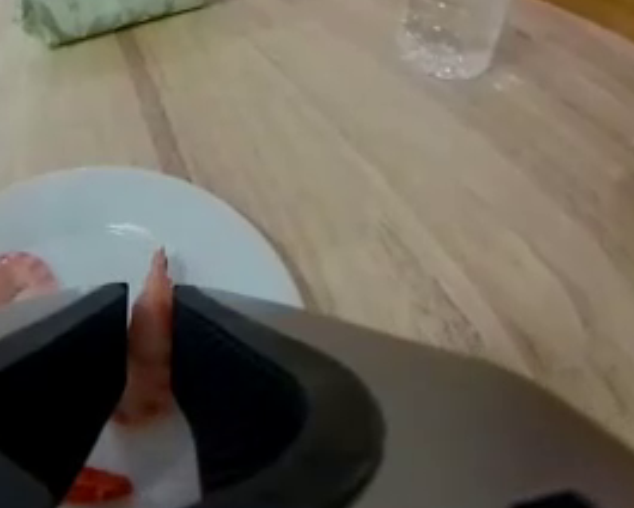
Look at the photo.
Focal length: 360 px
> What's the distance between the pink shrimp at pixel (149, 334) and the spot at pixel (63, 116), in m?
About 0.155 metres.
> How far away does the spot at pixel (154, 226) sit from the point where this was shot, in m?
0.137 metres, roughly.
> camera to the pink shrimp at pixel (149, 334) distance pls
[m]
I'd say 0.103 metres.
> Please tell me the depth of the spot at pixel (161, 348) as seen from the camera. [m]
Roughly 0.105 metres.
